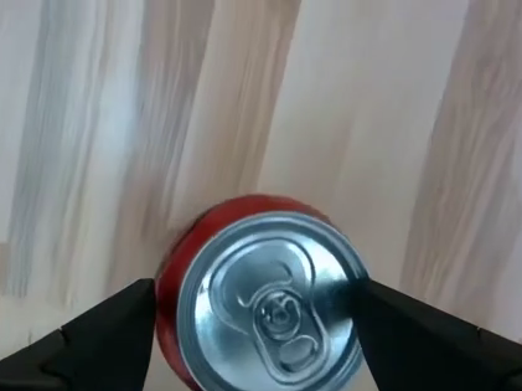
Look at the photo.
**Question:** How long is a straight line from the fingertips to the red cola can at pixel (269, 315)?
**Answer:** Looks like 0.7 centimeters.

